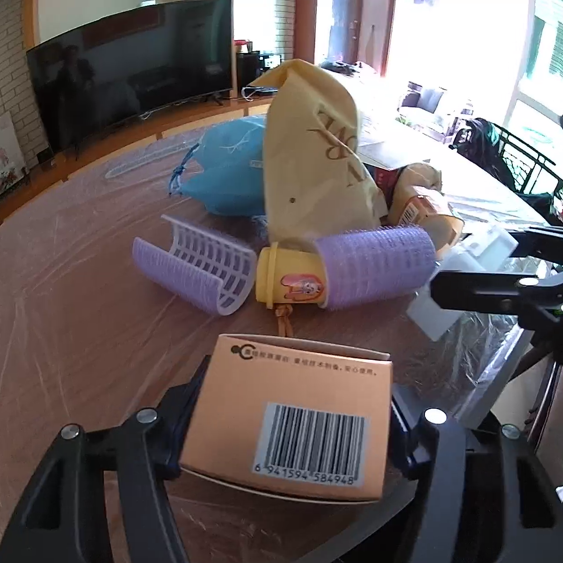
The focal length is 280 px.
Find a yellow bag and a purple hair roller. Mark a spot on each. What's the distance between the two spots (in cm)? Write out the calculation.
Yellow bag: pixel (320, 191), depth ≈ 14.0 cm
Purple hair roller: pixel (381, 264), depth ≈ 13.8 cm
Gap in the image plane ≈ 5.0 cm
Depth gap = 14.0 − 13.8 = 0.2 cm
Distance = √(gap in the image plane² + depth gap²) = √(5.0² + 0.2²) = 5.0 cm
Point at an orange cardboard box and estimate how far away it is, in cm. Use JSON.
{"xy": [290, 417], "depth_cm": 7.7}
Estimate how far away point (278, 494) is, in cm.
6.4
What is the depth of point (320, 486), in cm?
6.3
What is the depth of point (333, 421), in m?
0.076
